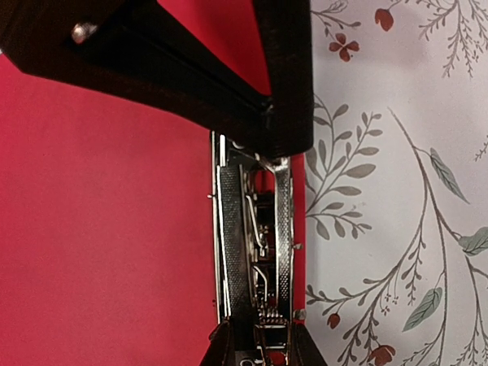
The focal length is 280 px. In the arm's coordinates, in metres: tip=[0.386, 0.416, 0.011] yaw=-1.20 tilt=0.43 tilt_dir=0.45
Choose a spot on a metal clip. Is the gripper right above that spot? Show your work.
Metal clip: at (254, 244)
Where the gripper would land: (263, 335)
Gap right in the picture ≈ -0.002 m
Gap up in the picture ≈ 0.035 m
Picture right, in the arm's axes = (cos(yaw), sin(yaw)) = (cos(-1.20), sin(-1.20)) = (0.362, -0.932)
Picture up, in the arm's axes = (-sin(yaw), cos(yaw)) = (0.932, 0.362)
Move = gap right × picture right + gap up × picture up = -0.002 × (0.362, -0.932) + 0.035 × (0.932, 0.362) = (0.032, 0.015) m
Goal = tip + move = (0.386, 0.416) + (0.032, 0.015) = (0.418, 0.431) m
Distance to move = √(0.032² + 0.015²) = 0.035 m
Lined up (within 0.02 m)? 0.035 ≥ 0.02, so no
